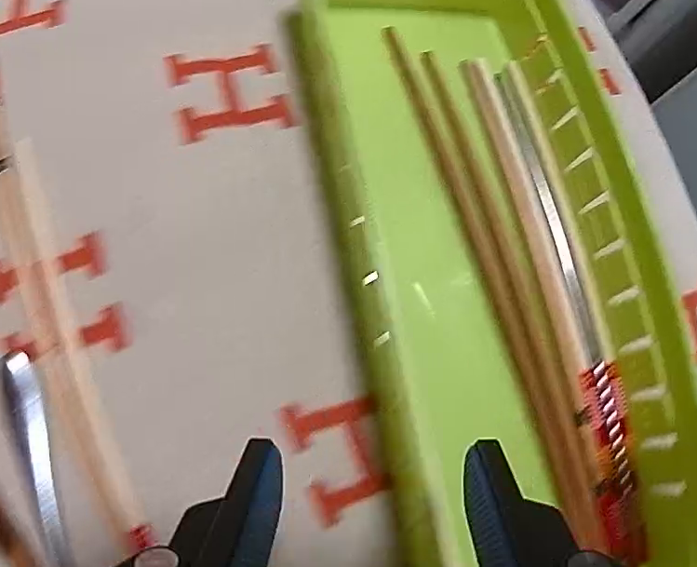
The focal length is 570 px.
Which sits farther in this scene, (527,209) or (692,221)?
(692,221)

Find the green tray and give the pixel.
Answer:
[425,353]

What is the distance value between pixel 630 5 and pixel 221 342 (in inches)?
24.72

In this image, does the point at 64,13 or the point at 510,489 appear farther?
the point at 64,13

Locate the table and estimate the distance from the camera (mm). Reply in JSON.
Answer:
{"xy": [202, 204], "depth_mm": 206}

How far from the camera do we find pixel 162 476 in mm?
176

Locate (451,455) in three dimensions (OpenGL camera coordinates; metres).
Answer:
(0.037, -0.062, -0.199)

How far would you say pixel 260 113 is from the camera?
22.3 centimetres

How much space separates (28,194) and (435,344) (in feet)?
0.541

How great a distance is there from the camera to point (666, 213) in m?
0.253

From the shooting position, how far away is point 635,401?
0.694ft

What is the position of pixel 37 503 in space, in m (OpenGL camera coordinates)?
(-0.106, -0.073, -0.162)

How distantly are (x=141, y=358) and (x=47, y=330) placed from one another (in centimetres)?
3.6

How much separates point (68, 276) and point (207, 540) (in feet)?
0.447

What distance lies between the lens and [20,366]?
17.4cm

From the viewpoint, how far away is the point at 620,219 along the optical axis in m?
0.212

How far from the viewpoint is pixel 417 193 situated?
0.226 m

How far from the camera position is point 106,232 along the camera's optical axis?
19.5cm

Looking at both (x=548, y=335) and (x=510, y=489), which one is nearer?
(x=510, y=489)
